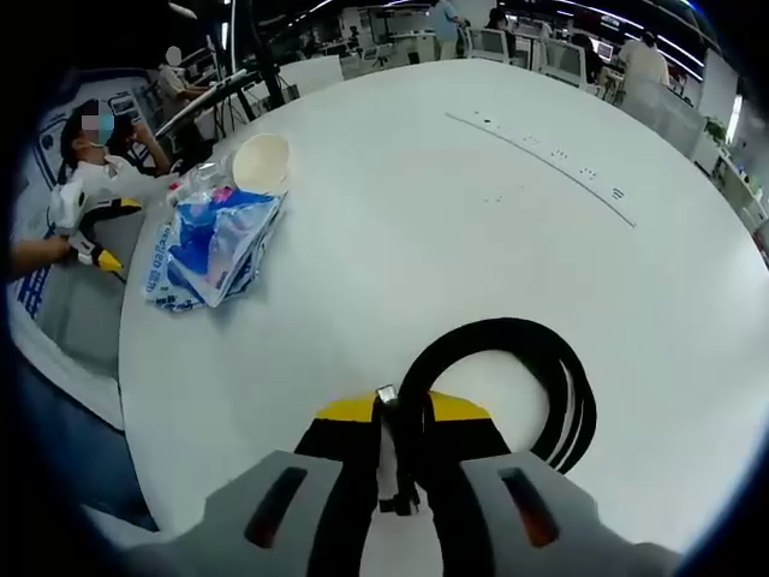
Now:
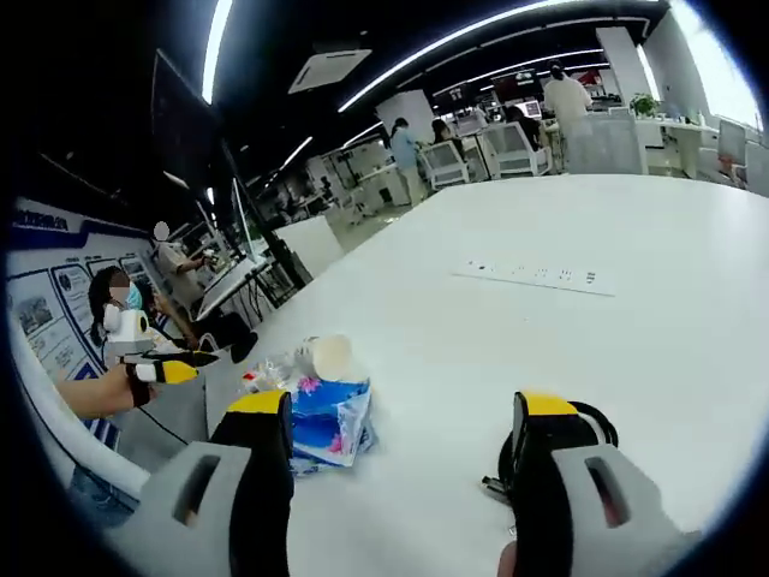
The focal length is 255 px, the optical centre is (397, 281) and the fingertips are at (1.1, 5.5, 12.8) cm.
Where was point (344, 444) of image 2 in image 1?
[213, 270]
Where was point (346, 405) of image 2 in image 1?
[232, 216]
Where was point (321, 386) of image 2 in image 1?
[232, 196]
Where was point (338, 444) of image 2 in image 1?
[207, 268]
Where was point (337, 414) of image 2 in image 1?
[215, 224]
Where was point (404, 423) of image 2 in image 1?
[305, 266]
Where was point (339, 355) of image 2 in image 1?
[273, 164]
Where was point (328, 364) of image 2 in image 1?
[259, 175]
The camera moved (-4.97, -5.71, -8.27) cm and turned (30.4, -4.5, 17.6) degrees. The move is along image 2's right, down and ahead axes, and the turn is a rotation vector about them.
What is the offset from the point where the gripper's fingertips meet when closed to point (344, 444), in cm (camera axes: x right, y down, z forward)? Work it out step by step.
Same point in image 1: (213, 270)
Lens distortion: too large to triangulate
Depth by eye ≈ 21.2 cm
Right of the camera ≈ -5.3 cm
Down from the camera ≈ 16.4 cm
From the fingertips = (right, down, depth) − fingertips = (-5.3, 16.4, 21.2) − (1.1, 5.5, 12.8) = (-6.4, 10.9, 8.4) cm
Between the fingers? no
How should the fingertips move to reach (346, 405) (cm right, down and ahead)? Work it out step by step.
Same point in image 1: (232, 216)
Lens distortion: too large to triangulate
Depth by eye ≈ 23.0 cm
Right of the camera ≈ -5.1 cm
Down from the camera ≈ 12.5 cm
From the fingertips = (right, down, depth) − fingertips = (-5.1, 12.5, 23.0) − (1.1, 5.5, 12.8) = (-6.2, 7.0, 10.2) cm
Between the fingers? no
